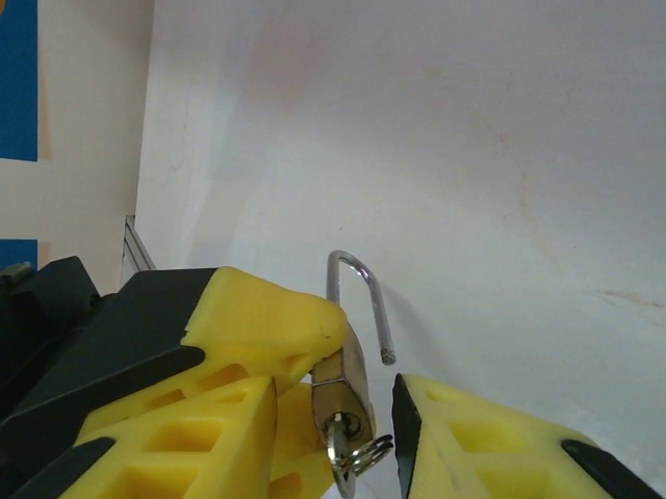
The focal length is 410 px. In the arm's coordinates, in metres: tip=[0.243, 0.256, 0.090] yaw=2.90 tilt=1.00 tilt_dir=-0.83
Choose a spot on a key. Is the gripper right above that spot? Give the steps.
Key: pixel (341, 461)
Spot straight below the gripper: (336, 395)
Offset right in the picture: about 0.005 m
Offset up in the picture: about -0.012 m
Picture right, in the arm's axes = (cos(yaw), sin(yaw)) = (cos(2.90), sin(2.90)) = (-0.971, 0.239)
Picture up, in the arm's axes = (-sin(yaw), cos(yaw)) = (-0.239, -0.971)
Move = offset right * picture right + offset up * picture up = 0.005 * (-0.971, 0.239) + (-0.012) * (-0.239, -0.971) = (-0.002, 0.013) m
Goal = tip + move = (0.243, 0.256) + (-0.002, 0.013) = (0.241, 0.269) m
Distance to move = sqrt((-0.002)^2 + 0.013^2) = 0.013 m
Lined up (within 0.02 m)? 0.013 < 0.02, so yes
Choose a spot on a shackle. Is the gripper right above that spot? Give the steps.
Shackle: pixel (359, 296)
Spot straight below the gripper: (336, 395)
Offset right in the picture: about -0.084 m (measured parallel to the ground, though from here the point appears right of the landing spot)
Offset up in the picture: about 0.012 m
Picture right, in the arm's axes = (cos(yaw), sin(yaw)) = (cos(2.90), sin(2.90)) = (-0.971, 0.239)
Picture up, in the arm's axes = (-sin(yaw), cos(yaw)) = (-0.239, -0.971)
Move = offset right * picture right + offset up * picture up = -0.084 * (-0.971, 0.239) + 0.012 * (-0.239, -0.971) = (0.079, -0.032) m
Goal = tip + move = (0.243, 0.256) + (0.079, -0.032) = (0.322, 0.224) m
Distance to move = sqrt(0.079^2 + (-0.032)^2) = 0.085 m
Lined up (within 0.02 m)? 0.085 >= 0.02, so no
